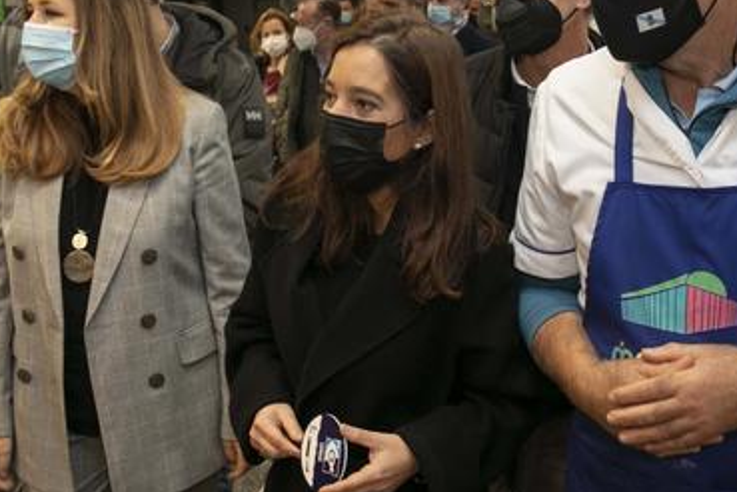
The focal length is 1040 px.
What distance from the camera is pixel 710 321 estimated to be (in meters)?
1.49

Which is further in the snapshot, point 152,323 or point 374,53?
point 152,323

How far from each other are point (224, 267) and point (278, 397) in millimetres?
533

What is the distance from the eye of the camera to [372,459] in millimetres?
1588

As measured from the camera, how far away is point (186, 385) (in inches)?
88.1

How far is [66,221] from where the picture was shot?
2162 mm

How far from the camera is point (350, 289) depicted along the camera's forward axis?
5.62 ft

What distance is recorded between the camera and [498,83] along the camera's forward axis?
2.48 m

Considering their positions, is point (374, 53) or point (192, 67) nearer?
point (374, 53)

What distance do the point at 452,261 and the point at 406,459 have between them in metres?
0.32

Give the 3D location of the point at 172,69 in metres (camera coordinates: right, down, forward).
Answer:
(-0.53, -0.48, 2.84)

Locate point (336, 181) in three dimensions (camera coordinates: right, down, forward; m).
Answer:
(-0.05, -0.11, 1.76)

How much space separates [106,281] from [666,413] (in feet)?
3.87

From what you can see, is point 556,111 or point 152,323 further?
point 152,323

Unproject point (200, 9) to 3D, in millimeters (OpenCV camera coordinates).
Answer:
(-489, -691, 3044)

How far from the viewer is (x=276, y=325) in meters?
1.79

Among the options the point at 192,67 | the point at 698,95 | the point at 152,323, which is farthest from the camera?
the point at 192,67

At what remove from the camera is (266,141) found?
318 cm

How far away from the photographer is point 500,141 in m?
2.25

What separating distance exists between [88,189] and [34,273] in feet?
0.67

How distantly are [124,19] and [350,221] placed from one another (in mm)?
749

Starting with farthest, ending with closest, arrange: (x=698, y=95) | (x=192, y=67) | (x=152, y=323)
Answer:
(x=192, y=67), (x=152, y=323), (x=698, y=95)

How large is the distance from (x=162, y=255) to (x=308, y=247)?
0.50 m
